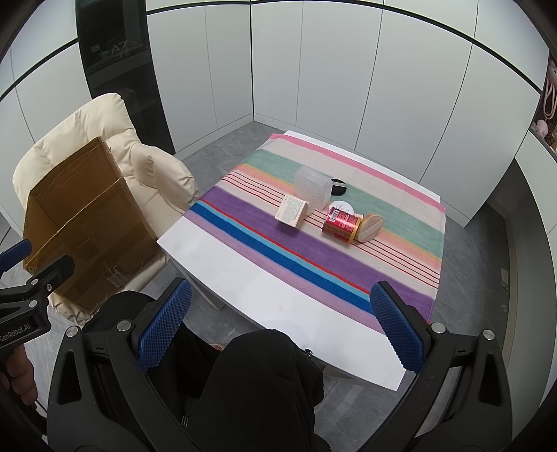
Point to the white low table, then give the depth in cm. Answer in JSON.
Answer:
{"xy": [250, 277], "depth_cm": 36.9}

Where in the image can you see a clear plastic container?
(312, 186)

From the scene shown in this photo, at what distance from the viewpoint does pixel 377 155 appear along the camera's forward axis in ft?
3.93

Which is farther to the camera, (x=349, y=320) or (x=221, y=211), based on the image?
(x=221, y=211)

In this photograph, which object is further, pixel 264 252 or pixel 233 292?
pixel 264 252

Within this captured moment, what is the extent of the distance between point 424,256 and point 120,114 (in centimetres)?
96.1

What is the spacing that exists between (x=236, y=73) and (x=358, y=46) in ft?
2.83

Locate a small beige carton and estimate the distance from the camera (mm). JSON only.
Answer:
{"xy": [292, 210], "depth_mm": 393}

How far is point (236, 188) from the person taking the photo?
1.658 ft

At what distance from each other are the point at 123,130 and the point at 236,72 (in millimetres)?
1059

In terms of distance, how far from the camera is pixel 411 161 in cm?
106.1

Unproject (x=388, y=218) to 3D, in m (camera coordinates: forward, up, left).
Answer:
(0.460, 0.002, -0.257)

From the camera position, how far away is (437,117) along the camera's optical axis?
78.7cm

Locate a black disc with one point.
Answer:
[337, 184]

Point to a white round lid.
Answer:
(340, 207)

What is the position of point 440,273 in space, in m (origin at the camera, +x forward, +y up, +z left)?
(0.850, -0.282, -0.833)

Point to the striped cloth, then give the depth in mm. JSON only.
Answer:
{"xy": [313, 243], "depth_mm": 416}

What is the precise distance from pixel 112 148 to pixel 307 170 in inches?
24.96

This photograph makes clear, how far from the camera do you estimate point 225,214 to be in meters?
0.46

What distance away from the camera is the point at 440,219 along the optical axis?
1.511ft

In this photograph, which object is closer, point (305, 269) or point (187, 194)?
point (305, 269)

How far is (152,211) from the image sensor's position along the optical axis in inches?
20.56

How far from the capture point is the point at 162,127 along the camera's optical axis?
107.8 cm
